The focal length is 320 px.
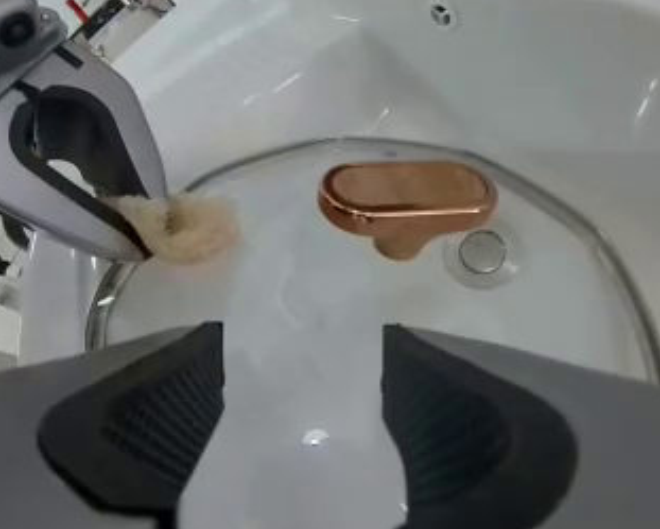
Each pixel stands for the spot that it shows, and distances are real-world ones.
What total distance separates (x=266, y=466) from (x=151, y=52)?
48.5 centimetres

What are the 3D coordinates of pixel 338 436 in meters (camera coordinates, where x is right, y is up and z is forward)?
(0.007, -0.127, 0.236)

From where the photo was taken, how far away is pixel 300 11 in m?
0.296

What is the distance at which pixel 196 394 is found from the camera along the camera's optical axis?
0.090 meters

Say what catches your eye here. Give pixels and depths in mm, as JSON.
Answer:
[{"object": "small round vent", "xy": [482, 256], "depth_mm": 250}]

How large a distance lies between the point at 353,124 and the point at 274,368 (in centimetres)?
23.9

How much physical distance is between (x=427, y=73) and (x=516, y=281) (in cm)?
18.4

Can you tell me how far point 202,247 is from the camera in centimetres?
14.1

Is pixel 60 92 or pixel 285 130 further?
pixel 285 130

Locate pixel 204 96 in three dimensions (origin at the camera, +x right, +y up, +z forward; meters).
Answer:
(-0.134, 0.173, 0.290)

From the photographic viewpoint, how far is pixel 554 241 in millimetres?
220

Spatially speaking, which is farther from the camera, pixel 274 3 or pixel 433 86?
pixel 274 3

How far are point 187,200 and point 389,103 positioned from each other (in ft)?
0.777

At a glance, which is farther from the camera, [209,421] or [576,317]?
[576,317]

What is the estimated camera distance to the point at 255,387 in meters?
0.265

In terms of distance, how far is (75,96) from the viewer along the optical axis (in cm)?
11.2

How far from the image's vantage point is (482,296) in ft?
0.795

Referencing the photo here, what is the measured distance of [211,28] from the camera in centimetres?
32.6
